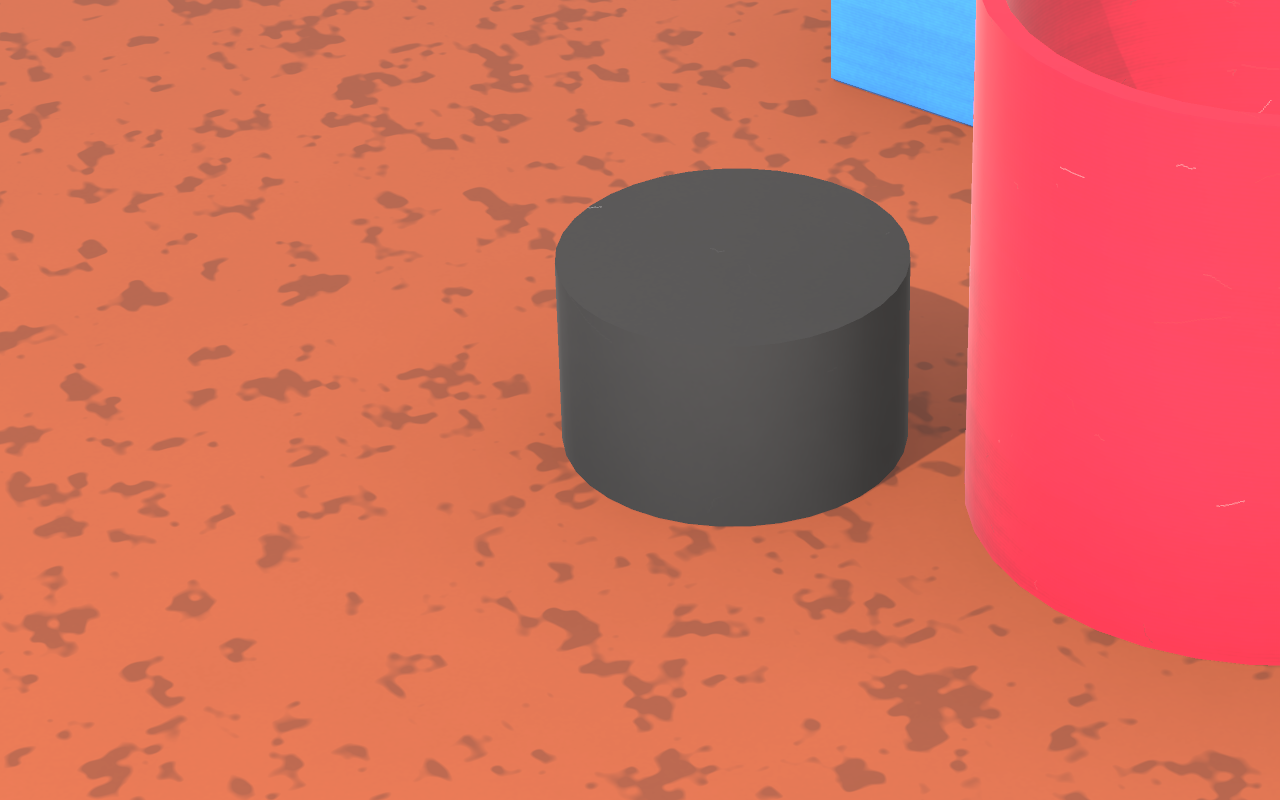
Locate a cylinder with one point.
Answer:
(733, 346)

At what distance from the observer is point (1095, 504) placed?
0.500m

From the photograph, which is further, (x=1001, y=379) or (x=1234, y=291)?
(x=1001, y=379)

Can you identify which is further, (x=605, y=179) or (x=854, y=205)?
(x=605, y=179)

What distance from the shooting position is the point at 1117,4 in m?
0.532

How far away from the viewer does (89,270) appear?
59.8 cm

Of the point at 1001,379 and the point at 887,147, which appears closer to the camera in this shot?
the point at 1001,379

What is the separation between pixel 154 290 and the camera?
592mm

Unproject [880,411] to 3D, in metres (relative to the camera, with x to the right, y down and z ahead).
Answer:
(0.034, 0.002, 0.535)

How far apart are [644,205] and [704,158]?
7.5cm

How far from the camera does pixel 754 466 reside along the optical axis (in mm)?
527

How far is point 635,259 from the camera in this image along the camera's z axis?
537mm

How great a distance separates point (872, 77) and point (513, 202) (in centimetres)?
6.9

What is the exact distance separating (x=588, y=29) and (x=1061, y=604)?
0.623 feet

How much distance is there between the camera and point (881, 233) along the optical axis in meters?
0.542

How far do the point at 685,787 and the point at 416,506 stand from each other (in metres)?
0.075

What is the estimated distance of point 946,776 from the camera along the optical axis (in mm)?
484

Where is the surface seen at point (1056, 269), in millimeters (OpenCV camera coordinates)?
(53, -17, 487)
